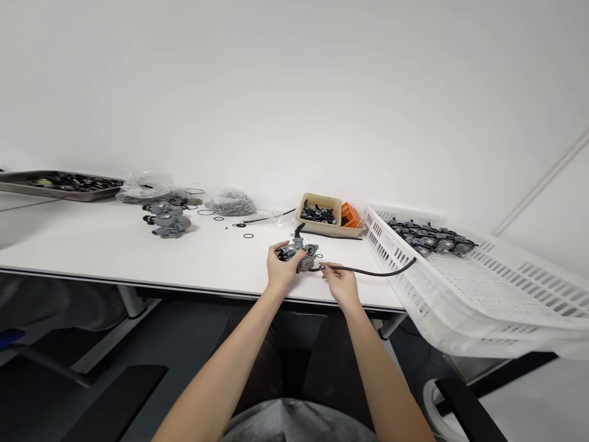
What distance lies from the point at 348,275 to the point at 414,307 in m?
0.164

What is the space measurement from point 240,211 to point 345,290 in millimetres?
533

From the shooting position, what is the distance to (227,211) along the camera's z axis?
2.353 ft

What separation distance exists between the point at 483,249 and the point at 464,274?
0.619ft

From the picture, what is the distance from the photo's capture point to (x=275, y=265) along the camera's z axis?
0.383 metres

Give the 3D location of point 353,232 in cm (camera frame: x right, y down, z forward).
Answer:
(21.4, 5.3, 66.1)

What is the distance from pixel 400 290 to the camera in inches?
16.40

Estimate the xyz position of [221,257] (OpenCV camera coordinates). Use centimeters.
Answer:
(-21.0, 14.0, 59.8)

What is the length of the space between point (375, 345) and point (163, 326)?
1177 millimetres

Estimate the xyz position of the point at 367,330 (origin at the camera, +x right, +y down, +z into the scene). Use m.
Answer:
(0.121, 0.241, 0.303)

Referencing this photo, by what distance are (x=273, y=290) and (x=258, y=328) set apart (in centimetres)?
7.2

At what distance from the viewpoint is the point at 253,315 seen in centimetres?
31.9

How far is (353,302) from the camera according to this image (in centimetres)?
34.1

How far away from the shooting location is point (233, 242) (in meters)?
0.602

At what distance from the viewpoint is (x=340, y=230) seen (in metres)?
0.654

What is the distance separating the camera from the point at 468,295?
43.8cm

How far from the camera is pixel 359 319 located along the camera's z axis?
0.319 m
